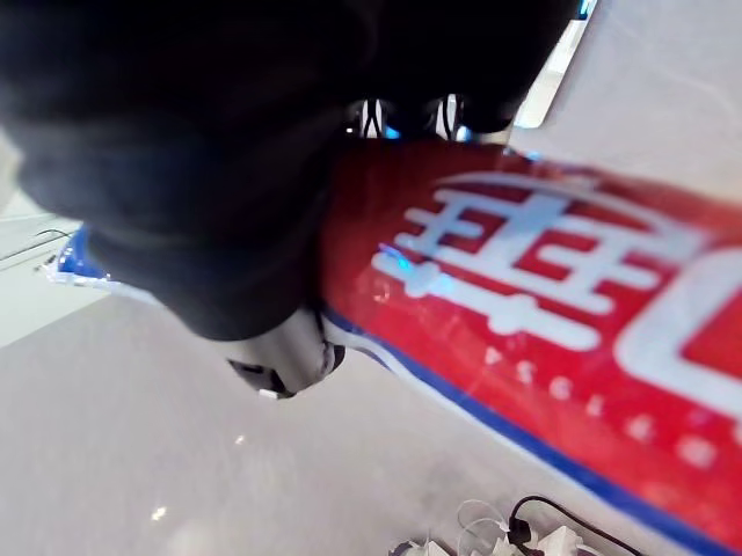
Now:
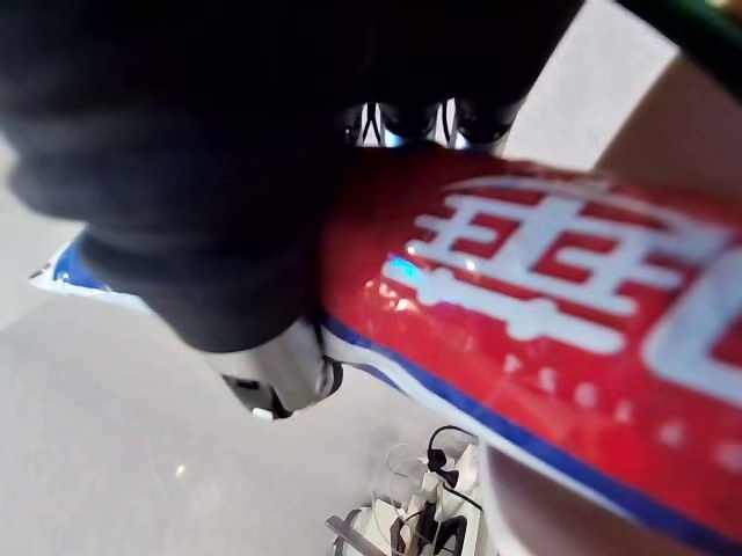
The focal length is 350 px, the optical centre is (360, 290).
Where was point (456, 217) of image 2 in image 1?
moved
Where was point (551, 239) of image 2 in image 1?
moved
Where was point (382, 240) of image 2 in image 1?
moved
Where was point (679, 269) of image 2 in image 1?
moved
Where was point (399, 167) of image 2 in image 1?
on the gripper
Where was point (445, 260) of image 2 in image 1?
moved
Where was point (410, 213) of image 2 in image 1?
moved
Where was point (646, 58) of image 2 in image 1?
out of view
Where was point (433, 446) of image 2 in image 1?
[516, 515]
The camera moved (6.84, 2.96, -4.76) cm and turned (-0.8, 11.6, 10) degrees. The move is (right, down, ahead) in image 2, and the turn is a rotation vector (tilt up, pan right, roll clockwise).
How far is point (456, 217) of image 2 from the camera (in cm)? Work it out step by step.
Same point in image 1: it moved, so can't triangulate
Depth ≈ 6.9 cm
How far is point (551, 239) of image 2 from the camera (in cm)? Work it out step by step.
Same point in image 1: it moved, so can't triangulate
Depth ≈ 6.0 cm
